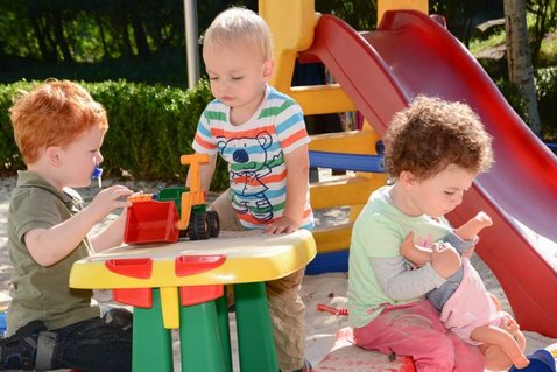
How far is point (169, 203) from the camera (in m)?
3.076
